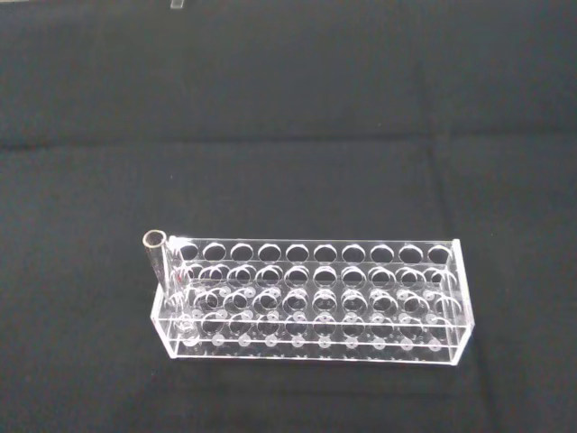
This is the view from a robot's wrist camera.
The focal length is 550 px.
Of the rack at (315,302) and the spot at pixel (318,216), the lower depth value goes to the rack at (315,302).
The spot at pixel (385,20) sits 0.804 metres from the camera.
The tube at (162,271) is at a depth of 0.408 metres.
From the viewpoint of this photo, the spot at pixel (286,108) is 0.695 metres away.
The estimated depth of the spot at pixel (225,404) from the camera is 0.462 metres.
In this photo, of the spot at pixel (560,311) and the spot at pixel (352,191), the one closer to the camera is the spot at pixel (560,311).
The distance from the camera to the spot at pixel (364,92) is 0.707 metres.
